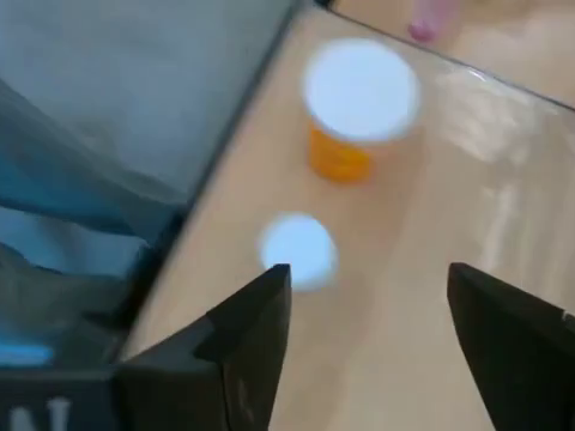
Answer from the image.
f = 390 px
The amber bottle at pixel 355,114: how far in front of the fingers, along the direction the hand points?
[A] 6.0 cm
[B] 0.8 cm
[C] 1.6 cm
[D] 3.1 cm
A
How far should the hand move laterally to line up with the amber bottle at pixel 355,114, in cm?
Left: 0.1 cm.
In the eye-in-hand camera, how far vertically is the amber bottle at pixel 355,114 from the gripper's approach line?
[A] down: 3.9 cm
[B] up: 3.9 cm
B
